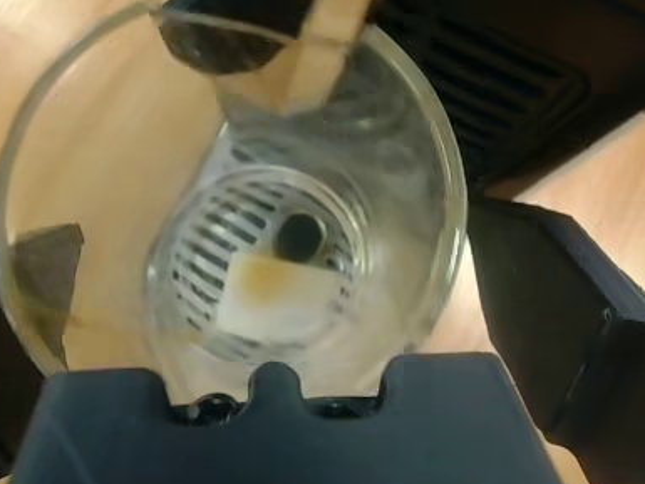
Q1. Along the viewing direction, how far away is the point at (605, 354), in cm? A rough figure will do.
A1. Approximately 8 centimetres.

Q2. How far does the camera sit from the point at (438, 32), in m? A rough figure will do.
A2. Depth: 0.08 metres.

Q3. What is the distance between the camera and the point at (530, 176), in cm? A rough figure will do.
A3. About 10 centimetres from the camera.

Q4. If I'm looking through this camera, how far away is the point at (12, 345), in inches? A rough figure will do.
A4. The depth is 3 inches.

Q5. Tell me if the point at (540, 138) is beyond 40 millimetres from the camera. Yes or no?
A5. Yes.

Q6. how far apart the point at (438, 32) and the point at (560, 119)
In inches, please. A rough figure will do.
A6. Somewhere around 1 inch.

